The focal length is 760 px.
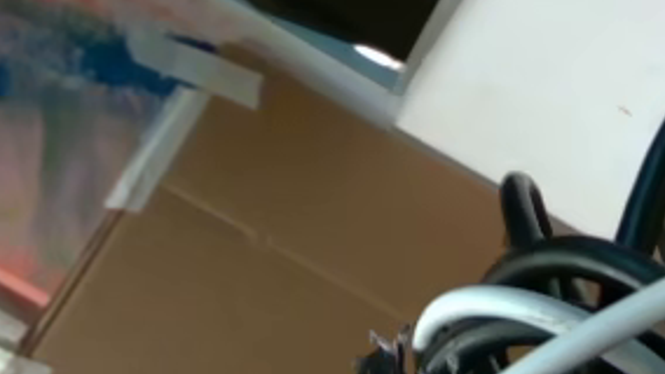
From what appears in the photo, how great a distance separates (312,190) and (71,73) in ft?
1.161

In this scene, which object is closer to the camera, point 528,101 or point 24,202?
point 528,101

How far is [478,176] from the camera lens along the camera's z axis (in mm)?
1059

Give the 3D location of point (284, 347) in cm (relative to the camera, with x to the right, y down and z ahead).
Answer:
(-5.6, 20.0, 98.2)

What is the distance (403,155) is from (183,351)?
38.2 centimetres

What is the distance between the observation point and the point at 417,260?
3.352 ft

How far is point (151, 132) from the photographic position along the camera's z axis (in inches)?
40.62

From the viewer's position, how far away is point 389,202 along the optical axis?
1.039 meters

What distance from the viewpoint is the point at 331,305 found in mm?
999

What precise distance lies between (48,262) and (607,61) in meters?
0.705

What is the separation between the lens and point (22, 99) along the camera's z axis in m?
1.024

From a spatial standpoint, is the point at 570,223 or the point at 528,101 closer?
the point at 528,101

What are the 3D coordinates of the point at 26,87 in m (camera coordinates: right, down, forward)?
(-0.393, -0.131, 1.027)

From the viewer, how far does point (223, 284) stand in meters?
0.993

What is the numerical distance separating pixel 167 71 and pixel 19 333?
374 mm

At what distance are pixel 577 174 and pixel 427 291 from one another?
0.836 ft

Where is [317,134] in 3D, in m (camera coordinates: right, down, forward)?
(-0.017, -0.073, 1.053)

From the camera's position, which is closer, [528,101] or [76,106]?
[528,101]

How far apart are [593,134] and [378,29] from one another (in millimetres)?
323

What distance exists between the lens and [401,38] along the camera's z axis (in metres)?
0.963

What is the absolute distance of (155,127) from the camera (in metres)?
1.032
